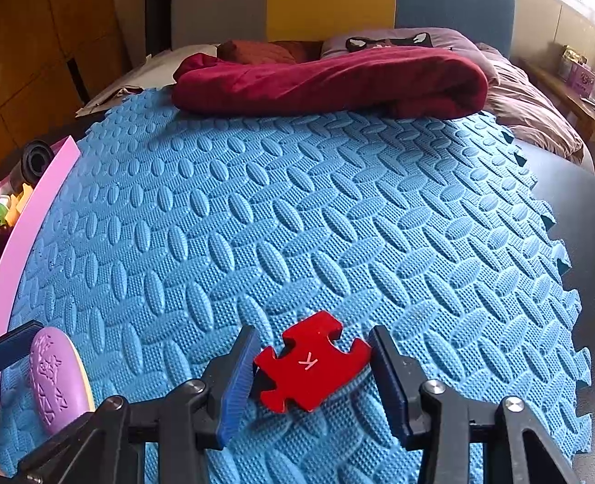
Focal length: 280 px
### please estimate depth for pixel (233, 253)
(in millimeters) A rough figure will do.
160

### Camera-to-pixel (323, 351) range, in millimeters? A rough figure will do.
106

### How far off is pixel (439, 58) from whoever took this picture, in millimeters? A rough figure will do.
184

### What's the as-the-crow-flies distance from pixel (323, 351) to pixel (76, 269), in millimeters? A rough figure will do.
183

### Estimate the distance between the camera and pixel (219, 290). (in millimeters) A rough figure will do.
144

### What distance is pixel (157, 278) from the camera at, in millimeters? A rough figure will do.
151

### How far off is pixel (133, 423) from whoever took this picture, in millimeters? A rough figure will do.
60

### Let me know the depth of pixel (76, 269). (in millimeters) A rough figure will do.
159

